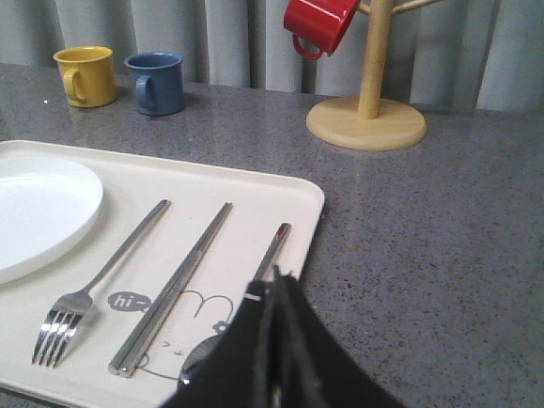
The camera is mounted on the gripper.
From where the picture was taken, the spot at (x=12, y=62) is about 81 centimeters away.
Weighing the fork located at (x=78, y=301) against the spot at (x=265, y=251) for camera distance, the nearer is the fork located at (x=78, y=301).
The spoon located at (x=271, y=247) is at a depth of 38 centimeters.
